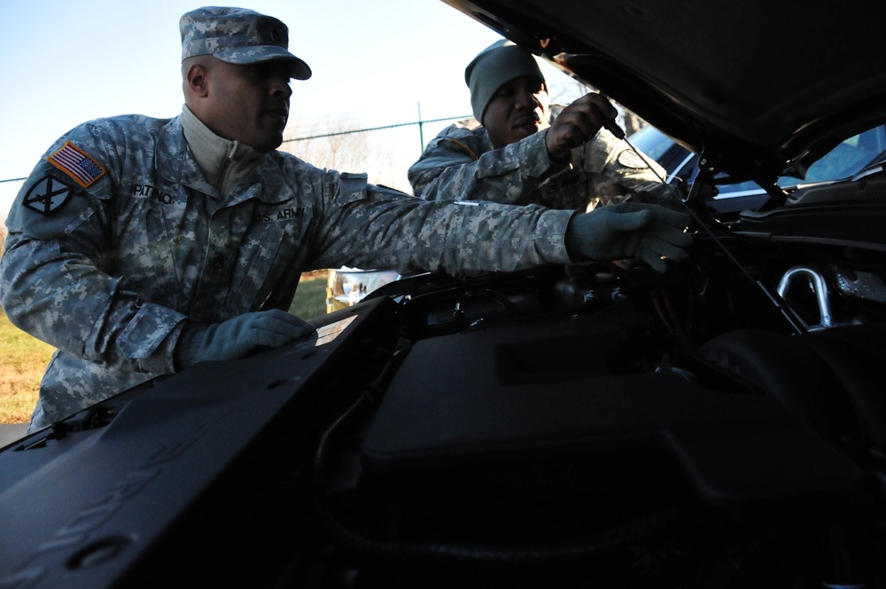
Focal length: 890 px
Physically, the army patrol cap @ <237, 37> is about 0.25m in length.
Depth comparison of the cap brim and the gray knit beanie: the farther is the gray knit beanie.
